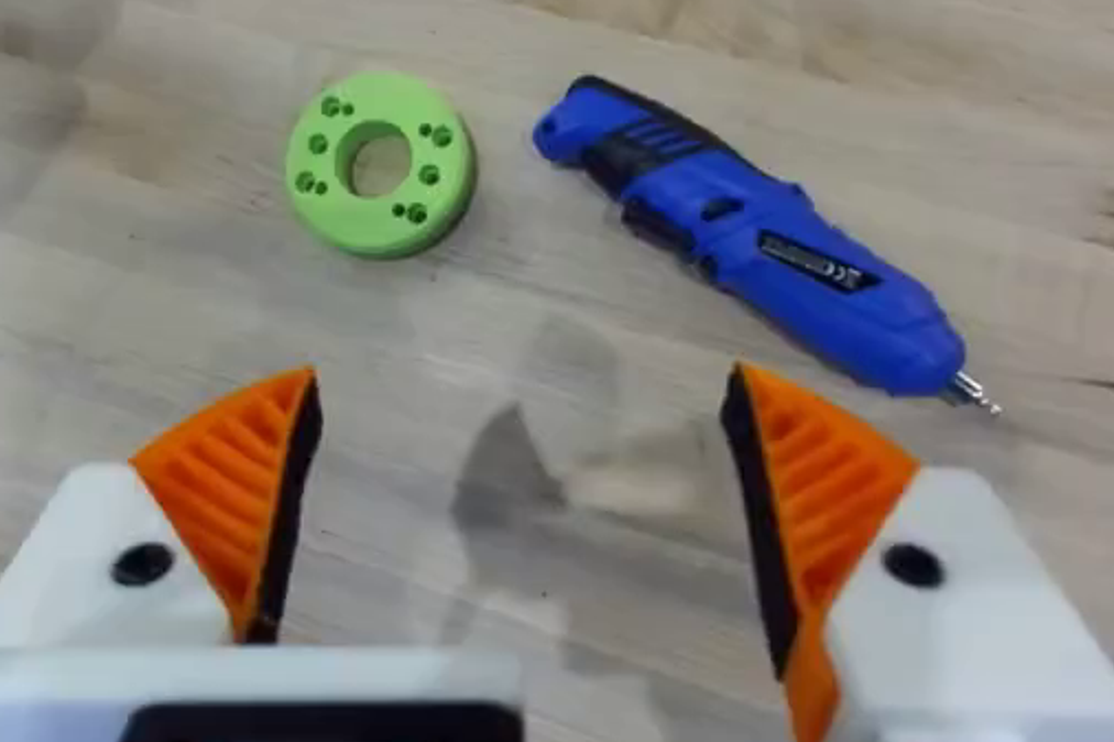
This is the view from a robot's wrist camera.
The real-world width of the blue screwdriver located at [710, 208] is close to 4.7 cm.
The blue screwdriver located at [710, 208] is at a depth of 33.6 cm.
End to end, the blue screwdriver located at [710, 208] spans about 22.4 cm.
